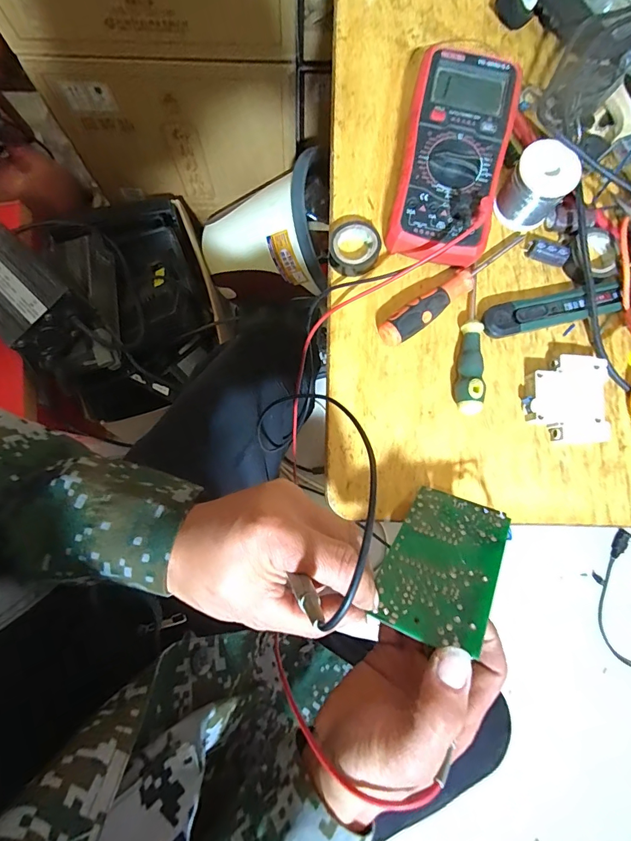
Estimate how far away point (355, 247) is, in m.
0.365
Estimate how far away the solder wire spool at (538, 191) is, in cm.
36.7
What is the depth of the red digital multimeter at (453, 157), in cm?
36.9
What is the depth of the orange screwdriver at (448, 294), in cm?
36.6
